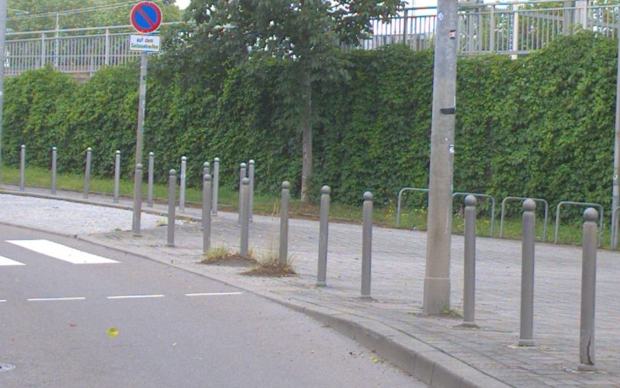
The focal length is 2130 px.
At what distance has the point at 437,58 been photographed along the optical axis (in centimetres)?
4512

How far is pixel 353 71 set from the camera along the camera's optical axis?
43.4 meters

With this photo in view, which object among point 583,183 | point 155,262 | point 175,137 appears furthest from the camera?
point 175,137

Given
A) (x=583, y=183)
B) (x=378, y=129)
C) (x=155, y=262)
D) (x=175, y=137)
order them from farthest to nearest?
1. (x=175, y=137)
2. (x=378, y=129)
3. (x=583, y=183)
4. (x=155, y=262)

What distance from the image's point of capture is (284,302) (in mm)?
18073

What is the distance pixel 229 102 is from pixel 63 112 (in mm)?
5519

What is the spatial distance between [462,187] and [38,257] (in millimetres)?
21632

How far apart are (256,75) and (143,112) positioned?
3555 mm

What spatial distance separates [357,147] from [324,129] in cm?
161

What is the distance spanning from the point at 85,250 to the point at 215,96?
2481cm

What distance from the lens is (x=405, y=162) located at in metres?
45.5

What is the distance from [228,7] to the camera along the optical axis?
150 feet

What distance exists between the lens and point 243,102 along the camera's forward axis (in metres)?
48.7

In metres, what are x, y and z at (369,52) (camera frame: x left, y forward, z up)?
(-1.31, 46.60, 3.08)

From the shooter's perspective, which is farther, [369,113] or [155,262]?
[369,113]

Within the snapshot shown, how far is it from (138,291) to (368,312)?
11.1 feet

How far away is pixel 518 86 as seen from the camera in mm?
43605

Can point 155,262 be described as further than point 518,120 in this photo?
No

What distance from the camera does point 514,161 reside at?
4351cm

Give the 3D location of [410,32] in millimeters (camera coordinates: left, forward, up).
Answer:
(-2204, 46360, 3499)

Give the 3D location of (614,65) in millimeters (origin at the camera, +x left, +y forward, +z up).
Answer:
(-6004, 41934, 2511)

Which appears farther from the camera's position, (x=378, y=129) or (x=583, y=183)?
(x=378, y=129)

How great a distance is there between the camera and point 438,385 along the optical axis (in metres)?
12.6
